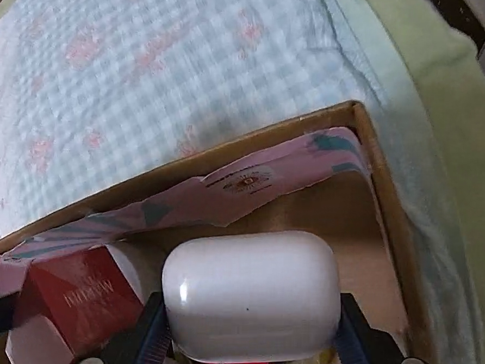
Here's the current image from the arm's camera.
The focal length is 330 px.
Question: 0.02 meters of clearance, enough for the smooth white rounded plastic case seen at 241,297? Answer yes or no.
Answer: No.

